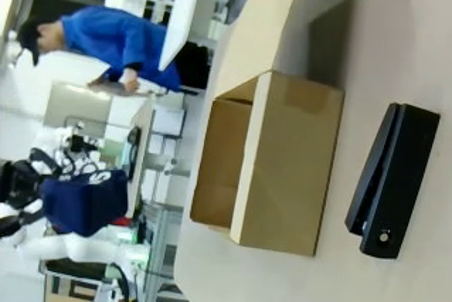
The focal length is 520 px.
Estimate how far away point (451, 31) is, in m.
0.375
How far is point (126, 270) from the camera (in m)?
2.629
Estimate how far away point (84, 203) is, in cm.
73.5
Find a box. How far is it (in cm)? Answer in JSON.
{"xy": [265, 165], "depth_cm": 51.6}
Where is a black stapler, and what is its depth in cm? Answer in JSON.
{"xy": [388, 186], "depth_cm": 38.9}
